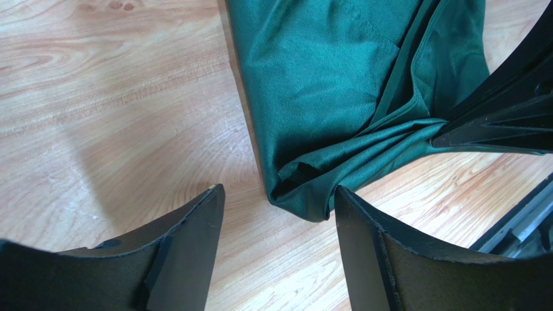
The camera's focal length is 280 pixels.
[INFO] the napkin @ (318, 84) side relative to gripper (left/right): right
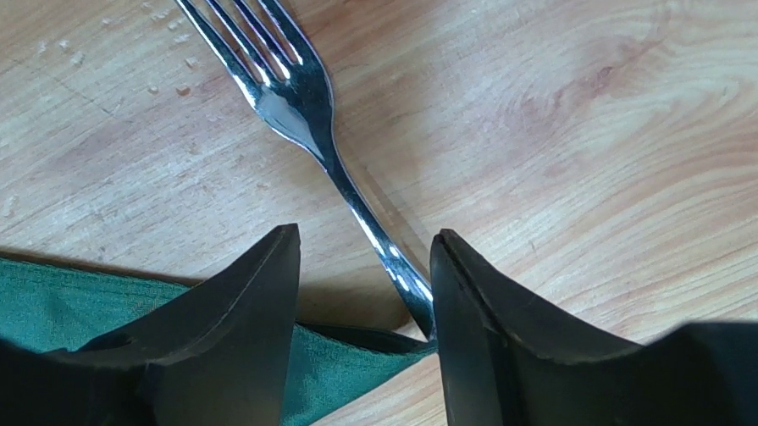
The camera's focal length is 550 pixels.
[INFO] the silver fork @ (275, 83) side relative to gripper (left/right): left
